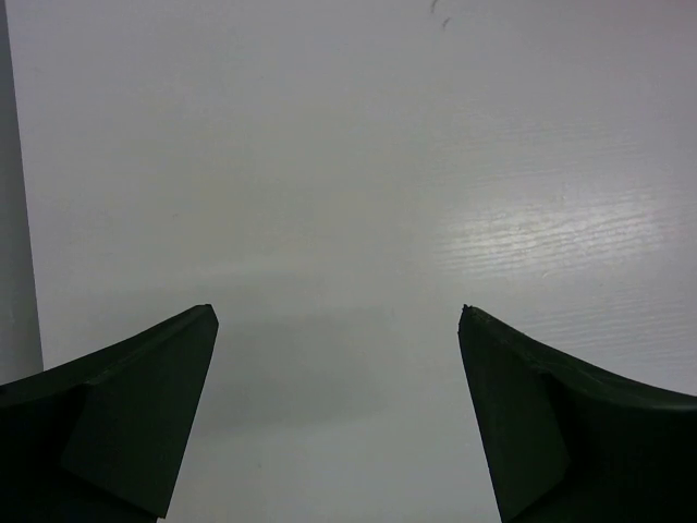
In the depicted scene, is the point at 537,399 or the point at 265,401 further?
the point at 265,401

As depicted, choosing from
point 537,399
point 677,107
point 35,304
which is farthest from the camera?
point 35,304

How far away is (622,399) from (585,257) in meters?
0.275

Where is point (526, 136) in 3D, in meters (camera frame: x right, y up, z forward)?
(0.128, 0.092, 0.313)

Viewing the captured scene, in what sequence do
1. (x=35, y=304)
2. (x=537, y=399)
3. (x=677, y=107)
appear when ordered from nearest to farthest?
(x=537, y=399), (x=677, y=107), (x=35, y=304)

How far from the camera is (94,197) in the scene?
13.37 inches

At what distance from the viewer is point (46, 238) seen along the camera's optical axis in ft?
1.122

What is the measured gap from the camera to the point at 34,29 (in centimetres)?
34.7

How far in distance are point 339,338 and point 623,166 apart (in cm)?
24.3

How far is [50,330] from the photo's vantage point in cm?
34.0

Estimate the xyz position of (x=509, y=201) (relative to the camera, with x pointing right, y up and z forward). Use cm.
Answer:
(11.5, 4.5, 31.3)

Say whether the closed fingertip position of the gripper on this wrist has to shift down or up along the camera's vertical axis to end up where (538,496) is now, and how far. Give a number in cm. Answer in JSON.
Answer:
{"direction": "down", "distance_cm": 3.0}

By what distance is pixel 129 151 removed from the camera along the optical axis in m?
0.338

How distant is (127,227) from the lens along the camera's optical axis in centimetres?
33.7

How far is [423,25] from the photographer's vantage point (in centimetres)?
32.2

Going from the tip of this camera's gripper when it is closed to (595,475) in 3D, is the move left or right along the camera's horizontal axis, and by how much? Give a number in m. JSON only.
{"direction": "right", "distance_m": 0.045}

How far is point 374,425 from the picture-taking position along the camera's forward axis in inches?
12.50

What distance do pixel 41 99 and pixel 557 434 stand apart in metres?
0.428

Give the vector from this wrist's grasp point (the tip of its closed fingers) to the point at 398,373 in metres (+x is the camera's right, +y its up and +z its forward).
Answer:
(0.040, -0.064, 0.168)

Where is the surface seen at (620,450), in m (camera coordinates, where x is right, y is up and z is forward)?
(0.038, -0.027, 0.060)

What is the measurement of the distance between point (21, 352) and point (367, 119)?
38.1 cm

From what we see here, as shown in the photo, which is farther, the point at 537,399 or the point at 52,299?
the point at 52,299

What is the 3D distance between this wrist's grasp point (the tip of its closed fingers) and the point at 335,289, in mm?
173

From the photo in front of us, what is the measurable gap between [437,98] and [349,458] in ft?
0.911

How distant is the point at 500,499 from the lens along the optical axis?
11.0cm

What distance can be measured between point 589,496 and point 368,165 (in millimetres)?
277
